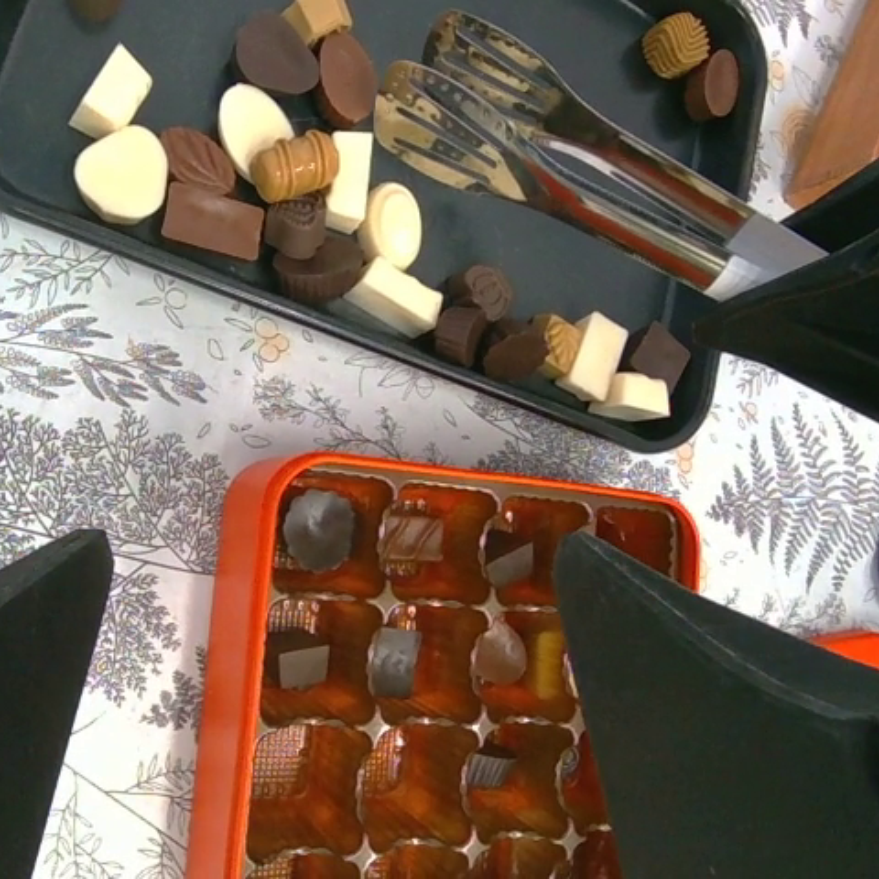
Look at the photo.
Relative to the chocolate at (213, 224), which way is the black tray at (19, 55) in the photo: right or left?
left

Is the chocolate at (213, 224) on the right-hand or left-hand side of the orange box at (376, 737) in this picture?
left

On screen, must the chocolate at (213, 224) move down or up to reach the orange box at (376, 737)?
down

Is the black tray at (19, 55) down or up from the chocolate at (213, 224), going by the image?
up

